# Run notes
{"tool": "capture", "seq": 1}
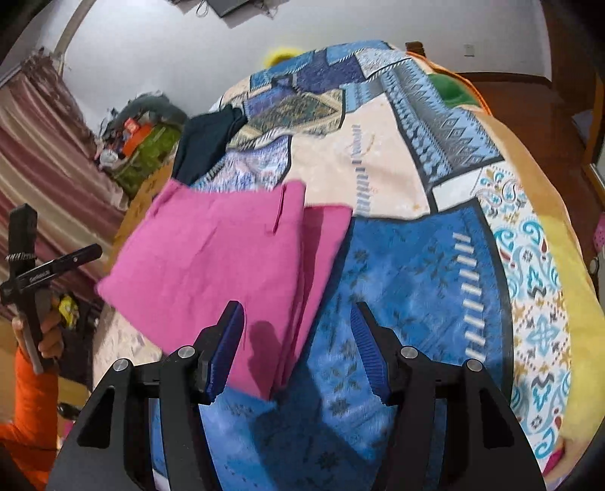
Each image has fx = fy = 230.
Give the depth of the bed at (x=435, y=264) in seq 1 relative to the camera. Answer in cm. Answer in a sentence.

The camera is separated from the bed at (x=435, y=264) in seq 1 by 13.9 centimetres.

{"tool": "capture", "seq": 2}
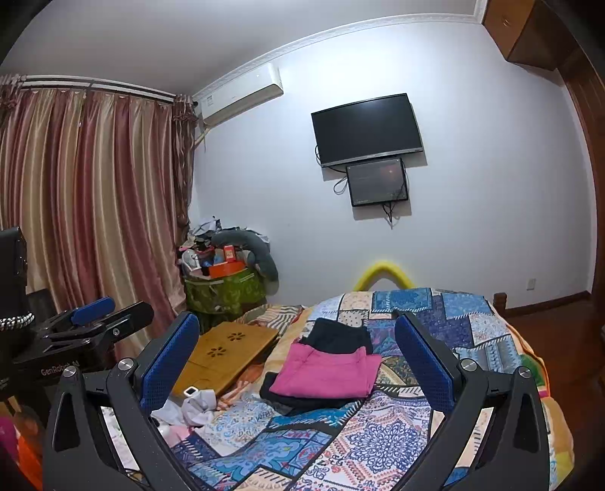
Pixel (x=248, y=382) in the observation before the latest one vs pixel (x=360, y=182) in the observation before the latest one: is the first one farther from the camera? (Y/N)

N.

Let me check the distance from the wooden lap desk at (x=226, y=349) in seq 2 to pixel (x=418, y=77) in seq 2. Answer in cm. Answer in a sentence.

Going straight from the wooden lap desk at (x=226, y=349) in seq 2 to pixel (x=418, y=77) in seq 2 covers 206.2 centimetres.

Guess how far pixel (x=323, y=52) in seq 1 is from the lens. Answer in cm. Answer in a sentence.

Pixel (x=323, y=52) in seq 1 appears at a camera distance of 54.7 centimetres.

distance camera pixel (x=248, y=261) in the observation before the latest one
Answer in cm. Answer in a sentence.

Pixel (x=248, y=261) in the observation before the latest one lies at roughly 16.5 centimetres from the camera.

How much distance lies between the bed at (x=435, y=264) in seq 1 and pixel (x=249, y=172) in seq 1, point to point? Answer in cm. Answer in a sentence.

The Euclidean distance from the bed at (x=435, y=264) in seq 1 to pixel (x=249, y=172) in seq 1 measures 25.2 centimetres.

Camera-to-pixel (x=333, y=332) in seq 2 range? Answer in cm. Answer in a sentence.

The distance between the lens and pixel (x=333, y=332) in seq 2 is 67.7 centimetres.

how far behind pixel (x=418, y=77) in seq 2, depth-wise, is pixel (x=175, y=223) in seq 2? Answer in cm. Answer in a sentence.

How much farther pixel (x=175, y=223) in seq 2 is than pixel (x=418, y=77) in seq 2 from the camera: 74.7 centimetres.

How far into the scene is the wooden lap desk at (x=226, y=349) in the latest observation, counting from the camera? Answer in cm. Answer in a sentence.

The distance between the lens and the wooden lap desk at (x=226, y=349) in the latest observation is 85.5 centimetres.

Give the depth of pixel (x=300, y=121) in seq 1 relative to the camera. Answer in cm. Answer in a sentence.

The camera is separated from pixel (x=300, y=121) in seq 1 by 38.1 centimetres.

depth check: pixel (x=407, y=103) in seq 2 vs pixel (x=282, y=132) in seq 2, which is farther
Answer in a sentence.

Between pixel (x=407, y=103) in seq 2 and pixel (x=282, y=132) in seq 2, the more distant from the lens is pixel (x=282, y=132) in seq 2.

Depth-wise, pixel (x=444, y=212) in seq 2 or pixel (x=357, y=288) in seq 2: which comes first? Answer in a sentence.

The nearer to the camera, of pixel (x=444, y=212) in seq 2 and pixel (x=357, y=288) in seq 2, is pixel (x=444, y=212) in seq 2.

